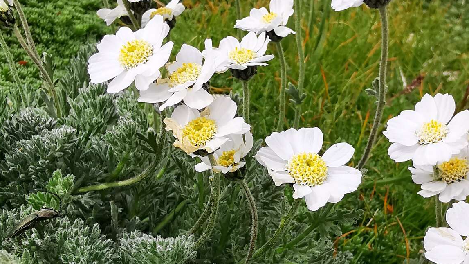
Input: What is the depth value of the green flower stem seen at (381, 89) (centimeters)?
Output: Roughly 22.1cm from the viewpoint.
